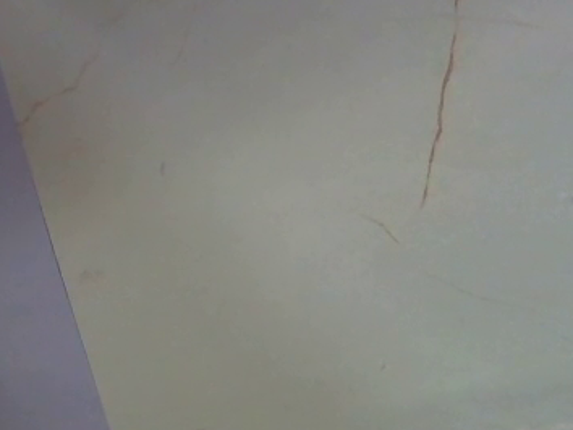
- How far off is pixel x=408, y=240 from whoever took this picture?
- 129 mm
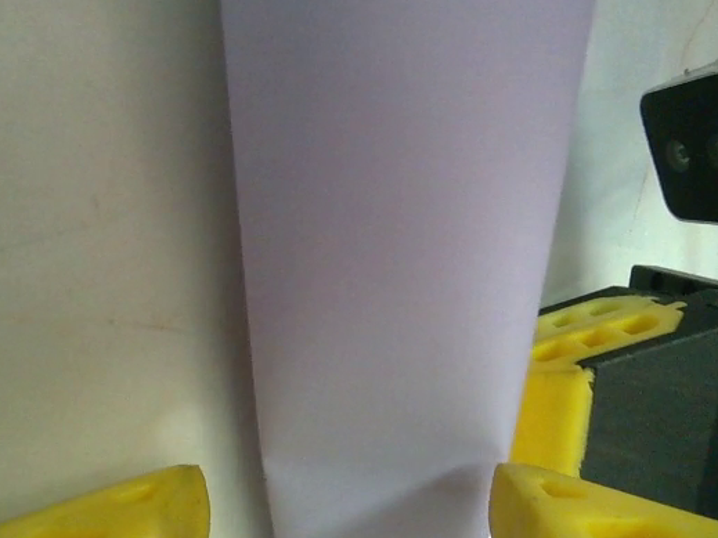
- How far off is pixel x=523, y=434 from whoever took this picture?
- 135 mm
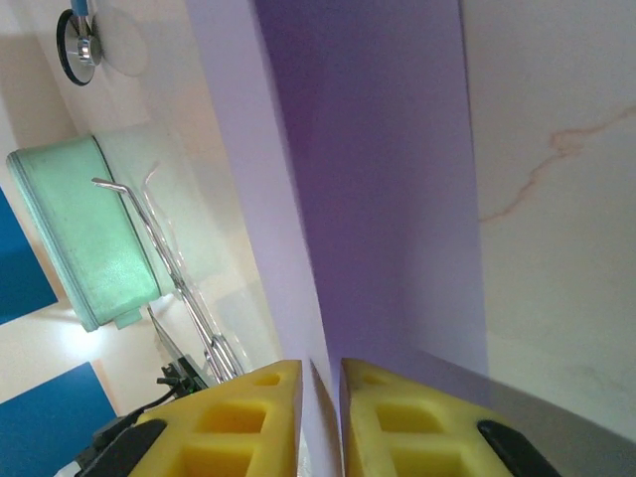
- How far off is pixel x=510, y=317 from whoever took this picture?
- 74 mm
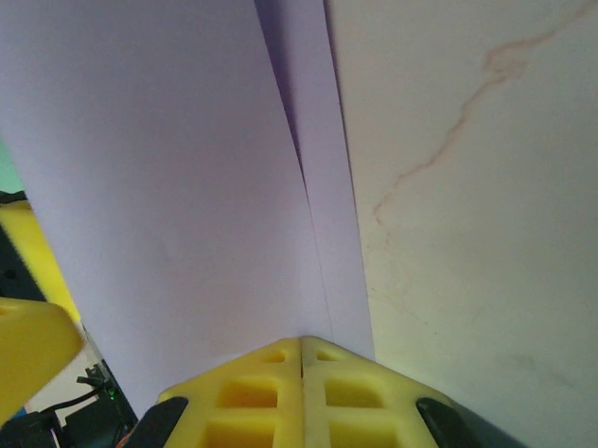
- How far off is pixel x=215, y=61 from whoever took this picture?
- 65 mm
